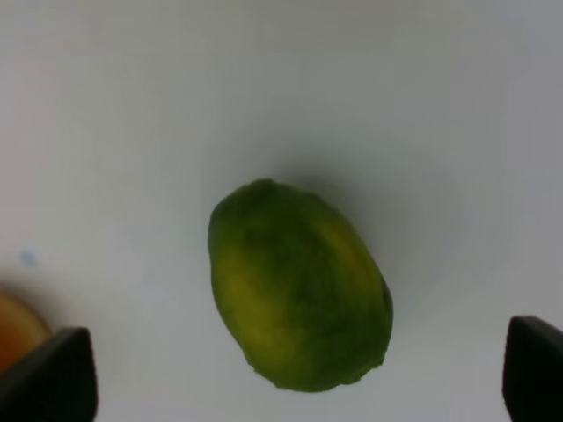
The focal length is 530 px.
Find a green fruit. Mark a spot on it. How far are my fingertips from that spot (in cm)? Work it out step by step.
Where the fingertips would meet: pixel (300, 350), depth ≈ 12.0 cm
Green fruit: pixel (302, 294), depth ≈ 18.8 cm
Forward = object depth − fingertip depth = 18.8 − 12.0 = 6.8 cm
Right of the fingertips ≈ 0.3 cm
Down from the fingertips ≈ -0.2 cm
Straight-line distance = √(forward² + right² + down²) = √(6.8² + 0.3² + (-0.2)²) = 6.8 cm
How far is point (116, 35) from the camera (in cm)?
22.7
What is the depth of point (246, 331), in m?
0.195
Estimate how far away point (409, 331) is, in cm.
24.8
